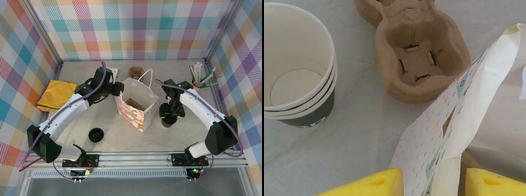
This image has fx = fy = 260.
[request] How far ahead of the fingertips is the brown pulp cup carrier at x=401, y=21, measured along the gripper's pointing direction?
(A) 6 inches (B) 9 inches
[reply] (B)
[request] Left or right of the gripper: the brown pulp cup carrier at x=401, y=21?
(A) left (B) right
[reply] (A)
